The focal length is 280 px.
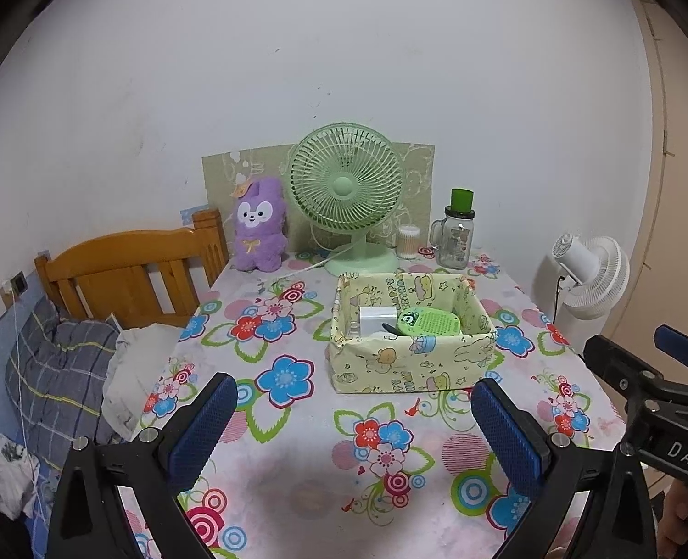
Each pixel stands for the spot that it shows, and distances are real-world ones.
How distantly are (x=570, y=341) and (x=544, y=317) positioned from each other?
0.98 metres

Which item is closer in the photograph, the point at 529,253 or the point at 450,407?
the point at 450,407

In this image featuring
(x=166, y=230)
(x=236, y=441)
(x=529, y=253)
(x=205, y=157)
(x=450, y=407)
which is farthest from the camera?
(x=529, y=253)

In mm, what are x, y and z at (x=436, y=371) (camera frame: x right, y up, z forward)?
(112, -111, 316)

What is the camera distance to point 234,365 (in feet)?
1.31

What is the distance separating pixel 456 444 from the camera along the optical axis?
0.27 metres

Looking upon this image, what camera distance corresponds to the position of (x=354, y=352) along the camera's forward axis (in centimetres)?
30.3

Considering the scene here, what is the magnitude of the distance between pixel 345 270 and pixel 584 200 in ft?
2.97

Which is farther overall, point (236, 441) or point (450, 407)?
point (450, 407)

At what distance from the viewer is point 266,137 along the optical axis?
0.62 meters

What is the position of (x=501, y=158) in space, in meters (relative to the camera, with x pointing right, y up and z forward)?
(0.443, 0.352, 0.661)

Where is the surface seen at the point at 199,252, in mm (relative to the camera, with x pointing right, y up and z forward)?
(-401, 78, 710)

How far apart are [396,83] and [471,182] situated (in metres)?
0.34

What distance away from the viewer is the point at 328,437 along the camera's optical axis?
295 mm

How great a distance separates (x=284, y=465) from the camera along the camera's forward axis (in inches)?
10.26

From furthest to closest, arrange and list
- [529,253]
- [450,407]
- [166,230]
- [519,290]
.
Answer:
[529,253]
[166,230]
[519,290]
[450,407]

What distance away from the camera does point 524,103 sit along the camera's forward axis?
1.874ft

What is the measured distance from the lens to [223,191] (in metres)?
0.68

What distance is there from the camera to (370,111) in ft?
1.99

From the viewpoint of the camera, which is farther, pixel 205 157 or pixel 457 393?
pixel 205 157

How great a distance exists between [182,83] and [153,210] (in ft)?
1.23

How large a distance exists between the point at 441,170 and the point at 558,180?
0.44 metres

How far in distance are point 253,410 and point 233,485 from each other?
109 mm
